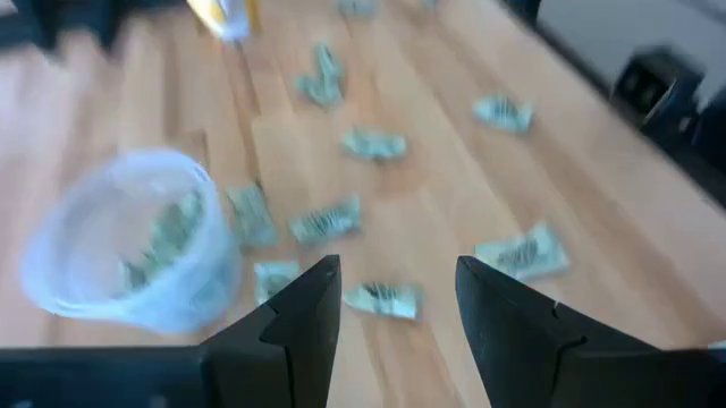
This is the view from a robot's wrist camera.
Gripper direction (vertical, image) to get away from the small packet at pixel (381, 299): up.
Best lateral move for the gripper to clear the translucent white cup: right.
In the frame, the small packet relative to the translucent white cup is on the right.
